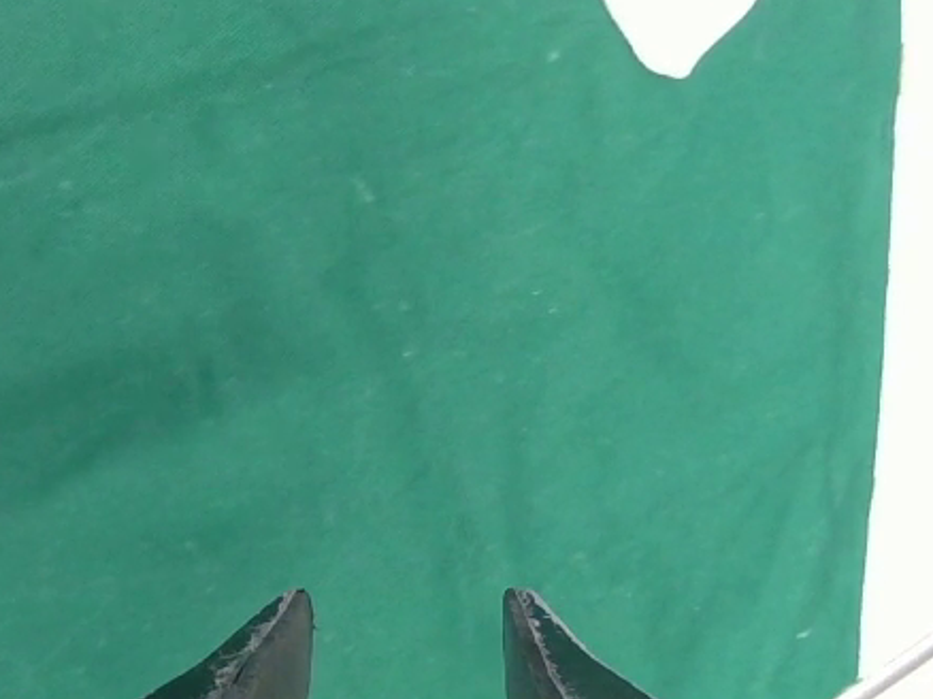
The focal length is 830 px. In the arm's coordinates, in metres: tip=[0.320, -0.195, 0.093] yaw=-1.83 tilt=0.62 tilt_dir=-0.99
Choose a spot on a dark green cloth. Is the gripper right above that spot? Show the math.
Dark green cloth: at (207, 278)
Spot straight below the gripper: (286, 448)
Gap right in the image ~ -0.016 m
Gap up in the image ~ 0.045 m
Image right, in the arm's axes = (cos(yaw), sin(yaw)) = (cos(-1.83), sin(-1.83)) = (-0.256, -0.967)
Image up, in the arm's axes = (-sin(yaw), cos(yaw)) = (0.967, -0.256)
Move = gap right * image right + gap up * image up = -0.016 * (-0.256, -0.967) + 0.045 * (0.967, -0.256) = (0.048, 0.004) m
Goal = tip + move = (0.320, -0.195) + (0.048, 0.004) = (0.368, -0.191) m
Distance to move = sqrt(0.048**2 + 0.004**2) = 0.048 m
Lined up (within 0.02 m)? 0.048 >= 0.02, so no
